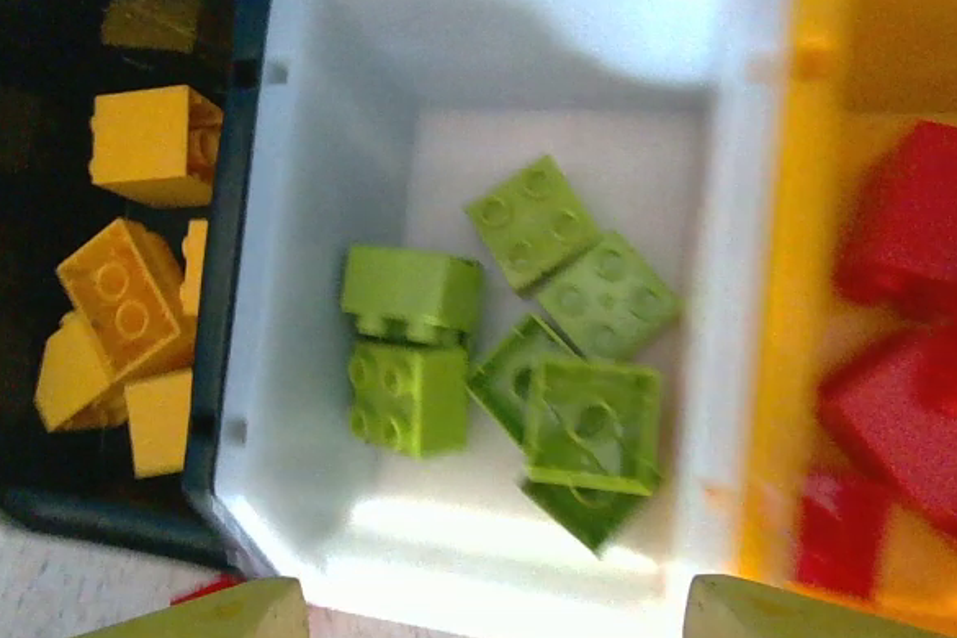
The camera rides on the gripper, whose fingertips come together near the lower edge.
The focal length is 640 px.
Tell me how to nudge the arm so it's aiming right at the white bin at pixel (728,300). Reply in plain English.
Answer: Jog 48 mm right and 28 mm up.
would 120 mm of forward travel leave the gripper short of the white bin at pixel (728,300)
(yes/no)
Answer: No
